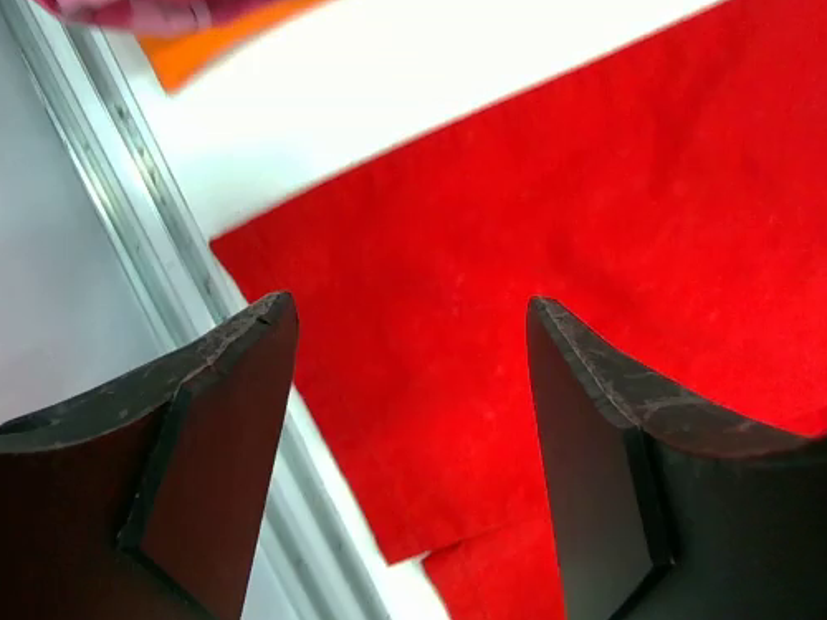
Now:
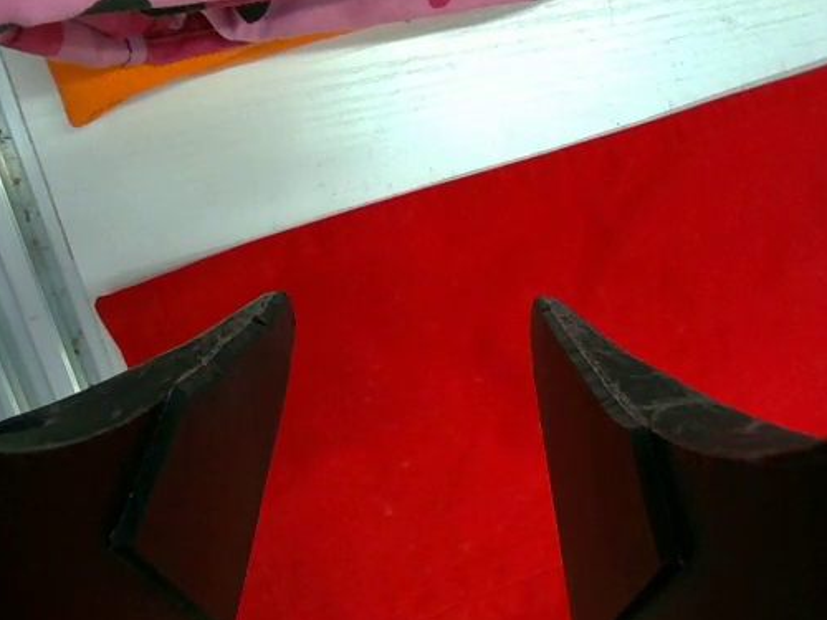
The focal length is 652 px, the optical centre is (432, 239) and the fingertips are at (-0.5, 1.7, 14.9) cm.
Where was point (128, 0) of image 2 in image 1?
out of view
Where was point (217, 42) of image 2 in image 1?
out of view
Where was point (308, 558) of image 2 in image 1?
[420, 458]
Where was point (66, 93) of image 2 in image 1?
[155, 64]
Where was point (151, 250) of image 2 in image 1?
[249, 192]
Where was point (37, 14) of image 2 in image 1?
out of view
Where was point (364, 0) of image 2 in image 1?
out of view
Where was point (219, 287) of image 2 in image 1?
[308, 222]
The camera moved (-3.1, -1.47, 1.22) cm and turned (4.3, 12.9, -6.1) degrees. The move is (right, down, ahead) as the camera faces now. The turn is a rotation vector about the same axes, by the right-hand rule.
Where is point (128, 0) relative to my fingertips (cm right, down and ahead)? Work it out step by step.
Same point in image 1: out of view, so can't triangulate
Depth ~ 14.2 cm
Right of the camera = (x - centre x) * depth / focal length = (128 - 432) * 14.2 / 652 = -6.6 cm
Down from the camera = (y - centre y) * depth / focal length = (0 - 239) * 14.2 / 652 = -5.2 cm
From the fingertips = (right, down, depth) - fingertips = (-6.6, -5.2, 14.2) - (-0.5, 1.7, 14.9) = (-6.1, -6.9, -0.7) cm
If I closed now, would that point be between the fingertips? no
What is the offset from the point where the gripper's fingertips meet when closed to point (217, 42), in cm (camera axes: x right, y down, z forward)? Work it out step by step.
Same point in image 1: out of view, so can't triangulate
Depth ~ 20.0 cm
Right of the camera = (x - centre x) * depth / focal length = (217 - 432) * 20.0 / 652 = -6.6 cm
Down from the camera = (y - centre y) * depth / focal length = (42 - 239) * 20.0 / 652 = -6.0 cm
From the fingertips = (right, down, depth) - fingertips = (-6.6, -6.0, 20.0) - (-0.5, 1.7, 14.9) = (-6.1, -7.7, 5.1) cm
If I closed now, would that point be between the fingertips? no
